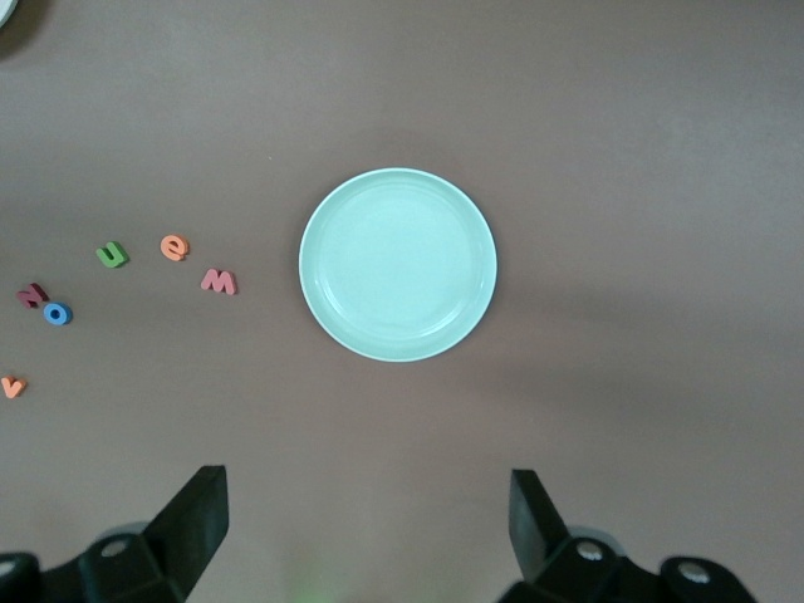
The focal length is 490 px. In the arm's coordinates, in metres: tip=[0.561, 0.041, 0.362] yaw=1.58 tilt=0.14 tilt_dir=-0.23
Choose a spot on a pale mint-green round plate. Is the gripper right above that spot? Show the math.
Pale mint-green round plate: pixel (397, 256)
Where the gripper would land: (402, 274)
Gap right in the image ~ -0.005 m
Gap up in the image ~ 0.019 m
Image right, in the arm's axes = (cos(yaw), sin(yaw)) = (cos(1.58), sin(1.58)) = (-0.009, 1.000)
Image up, in the arm's axes = (-sin(yaw), cos(yaw)) = (-1.000, -0.009)
Move = gap right * image right + gap up * image up = -0.005 * (-0.009, 1.000) + 0.019 * (-1.000, -0.009) = (-0.019, -0.005) m
Target = tip + move = (0.561, 0.041) + (-0.019, -0.005) = (0.542, 0.036) m
Distance to move = sqrt((-0.019)**2 + (-0.005)**2) = 0.01965 m
Lined up (within 0.02 m)? 0.01965 < 0.02, so yes
